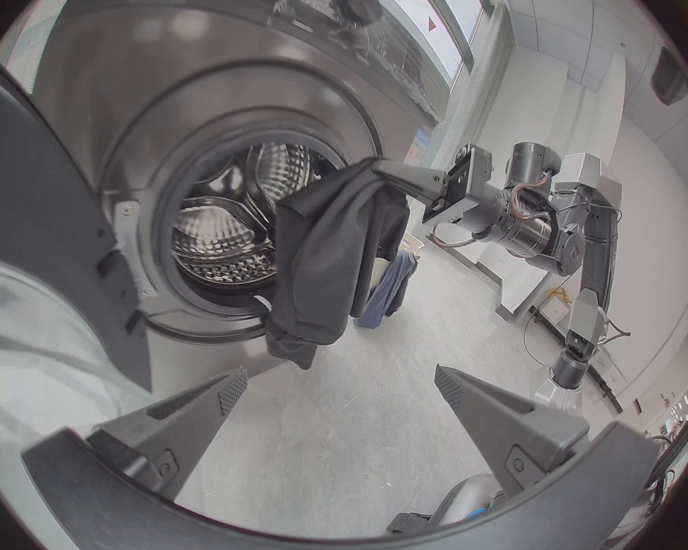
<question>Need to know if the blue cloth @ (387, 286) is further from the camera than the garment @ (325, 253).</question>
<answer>Yes.</answer>
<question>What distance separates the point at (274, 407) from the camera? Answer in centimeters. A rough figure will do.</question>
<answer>About 48 cm.</answer>
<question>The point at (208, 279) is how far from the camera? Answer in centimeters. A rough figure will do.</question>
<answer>About 33 cm.</answer>
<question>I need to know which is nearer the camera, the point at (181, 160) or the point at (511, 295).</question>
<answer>The point at (181, 160).</answer>
